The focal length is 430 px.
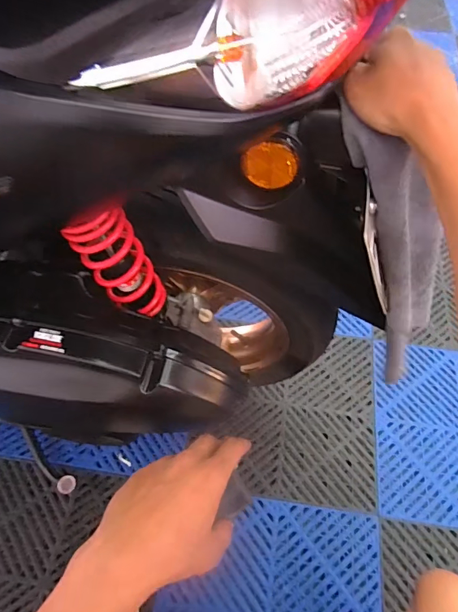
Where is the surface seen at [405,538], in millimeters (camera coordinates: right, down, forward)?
(335, 440, 806)

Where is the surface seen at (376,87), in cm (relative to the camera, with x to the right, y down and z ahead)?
(11.9, -17.6, 34.5)

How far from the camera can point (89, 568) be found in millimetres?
276

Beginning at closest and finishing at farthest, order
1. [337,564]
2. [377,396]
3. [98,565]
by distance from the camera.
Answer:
[98,565] → [337,564] → [377,396]

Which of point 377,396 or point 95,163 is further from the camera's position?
point 377,396

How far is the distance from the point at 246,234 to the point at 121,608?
12.22 inches

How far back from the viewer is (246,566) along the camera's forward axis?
2.522ft

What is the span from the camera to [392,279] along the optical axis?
448 mm

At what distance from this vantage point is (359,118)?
36.4 cm

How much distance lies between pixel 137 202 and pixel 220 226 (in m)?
0.140

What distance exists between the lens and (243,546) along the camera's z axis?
0.786 m

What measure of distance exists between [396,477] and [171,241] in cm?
68.8

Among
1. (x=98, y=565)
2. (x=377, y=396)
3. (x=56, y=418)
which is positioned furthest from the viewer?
(x=377, y=396)

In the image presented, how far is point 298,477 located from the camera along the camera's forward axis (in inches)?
34.05

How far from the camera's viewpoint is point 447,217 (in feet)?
1.064

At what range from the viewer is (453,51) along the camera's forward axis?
165.3 cm

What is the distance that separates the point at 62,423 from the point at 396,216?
550 millimetres

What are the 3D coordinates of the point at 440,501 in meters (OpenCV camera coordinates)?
(0.419, 0.388, 0.842)

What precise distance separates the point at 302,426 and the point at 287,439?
4.6 centimetres

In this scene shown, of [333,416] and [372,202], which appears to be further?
[333,416]

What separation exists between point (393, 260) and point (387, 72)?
0.569 ft

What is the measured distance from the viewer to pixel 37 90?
22.6 centimetres

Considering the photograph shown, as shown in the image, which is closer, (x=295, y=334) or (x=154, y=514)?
(x=154, y=514)
